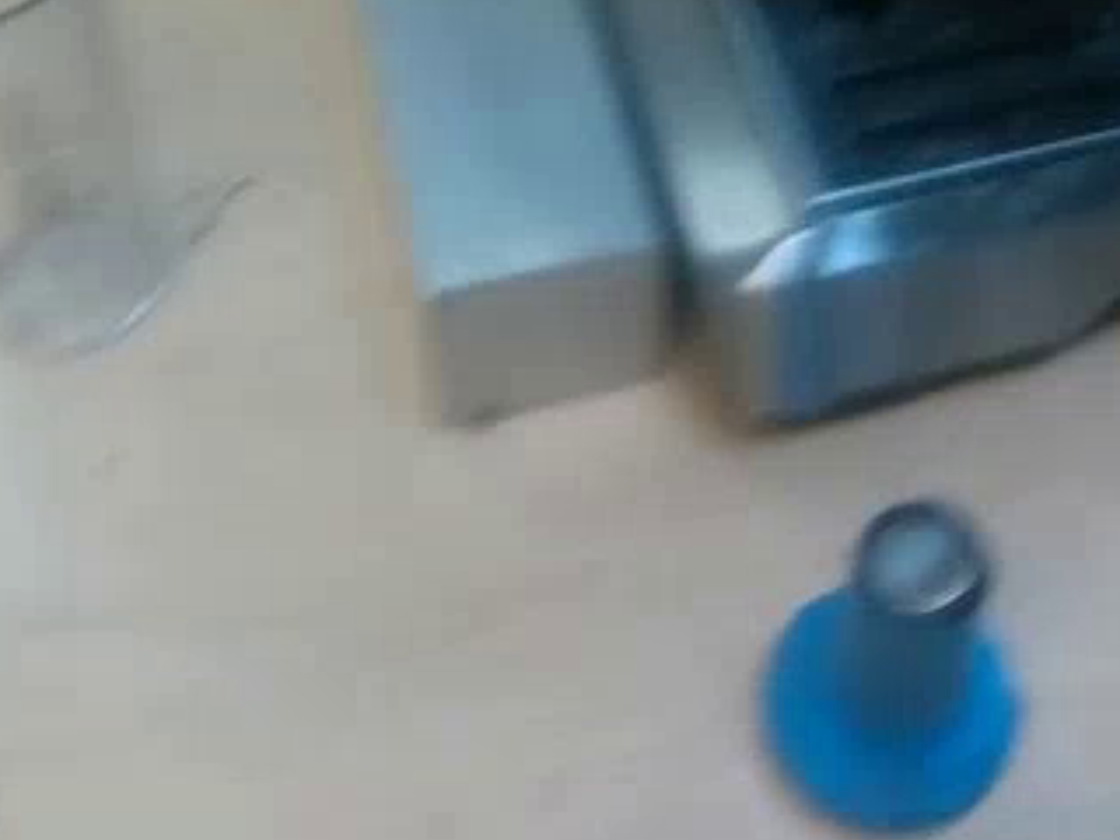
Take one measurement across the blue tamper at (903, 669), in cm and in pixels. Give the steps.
True size ≈ 4.7 cm
Opposite edges: (765, 700), (997, 649)
Size in the image = √((997 − 765)² + (700 − 649)²) = 238 px
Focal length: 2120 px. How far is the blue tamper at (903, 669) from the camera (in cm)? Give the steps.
Depth = focal length × true size ÷ size in the image = 2120 × 4.7 ÷ 238 = 41.9 cm
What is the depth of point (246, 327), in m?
0.49
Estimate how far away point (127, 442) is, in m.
0.47
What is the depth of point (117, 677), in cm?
44.0
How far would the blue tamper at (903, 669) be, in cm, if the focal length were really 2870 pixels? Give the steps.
Depth = focal length × true size ÷ size in the image = 2870 × 4.7 ÷ 238 = 56.7 cm
